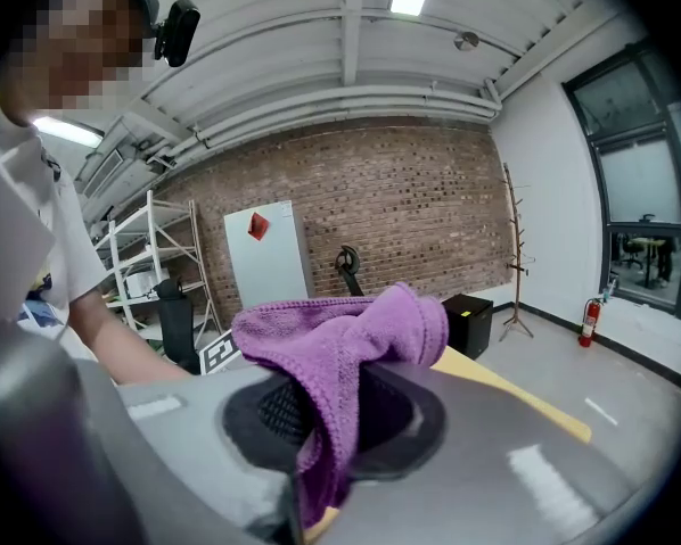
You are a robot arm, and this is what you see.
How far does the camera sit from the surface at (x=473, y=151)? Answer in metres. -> 1.49 metres
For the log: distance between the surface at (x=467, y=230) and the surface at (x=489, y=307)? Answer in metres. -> 0.92 metres
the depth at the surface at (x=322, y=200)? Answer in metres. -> 1.61 metres
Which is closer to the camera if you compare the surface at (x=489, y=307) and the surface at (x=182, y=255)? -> the surface at (x=489, y=307)
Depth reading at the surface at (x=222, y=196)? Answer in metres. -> 1.58 metres
